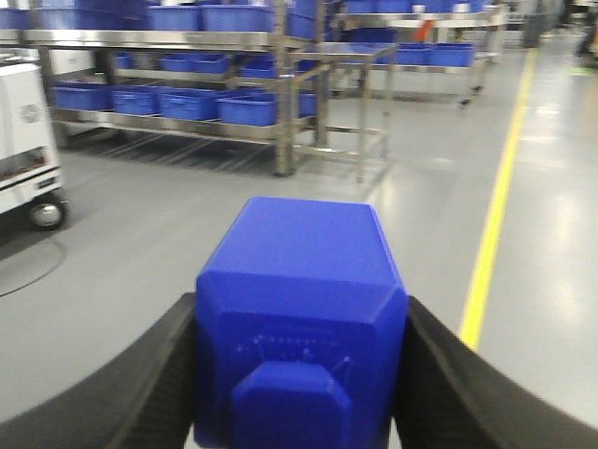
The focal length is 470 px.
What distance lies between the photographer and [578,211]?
254.1 centimetres

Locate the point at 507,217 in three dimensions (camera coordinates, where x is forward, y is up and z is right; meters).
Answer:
(2.506, 0.038, 1.093)

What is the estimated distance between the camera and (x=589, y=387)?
1.456m

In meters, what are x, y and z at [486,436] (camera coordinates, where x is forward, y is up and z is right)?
(0.066, -0.029, 0.026)

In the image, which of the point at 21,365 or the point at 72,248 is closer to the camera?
the point at 21,365

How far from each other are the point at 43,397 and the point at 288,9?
8.307ft

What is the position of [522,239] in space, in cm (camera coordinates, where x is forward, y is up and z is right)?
(228.9, -7.1, 106.9)

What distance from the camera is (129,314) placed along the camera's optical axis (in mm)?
1858

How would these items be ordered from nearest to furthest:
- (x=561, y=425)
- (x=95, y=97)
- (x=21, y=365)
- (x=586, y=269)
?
(x=561, y=425) < (x=21, y=365) < (x=586, y=269) < (x=95, y=97)

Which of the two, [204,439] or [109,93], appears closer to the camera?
[204,439]

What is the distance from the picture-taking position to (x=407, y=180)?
301.3 cm

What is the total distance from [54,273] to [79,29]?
6.153ft

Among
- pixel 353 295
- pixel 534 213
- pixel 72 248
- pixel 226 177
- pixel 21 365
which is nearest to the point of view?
pixel 353 295

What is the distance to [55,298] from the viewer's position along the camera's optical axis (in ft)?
6.470

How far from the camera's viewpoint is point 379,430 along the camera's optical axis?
10.2 centimetres

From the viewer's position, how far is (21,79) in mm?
2194

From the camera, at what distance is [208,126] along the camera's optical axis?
3.085m

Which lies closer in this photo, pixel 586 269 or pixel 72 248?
pixel 586 269

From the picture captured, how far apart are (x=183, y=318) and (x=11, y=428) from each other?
0.039 metres

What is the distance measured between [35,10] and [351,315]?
3.859 m

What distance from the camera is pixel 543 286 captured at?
1.932 metres

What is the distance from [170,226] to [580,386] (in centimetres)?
192.6

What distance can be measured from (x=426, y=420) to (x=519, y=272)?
2.142 m
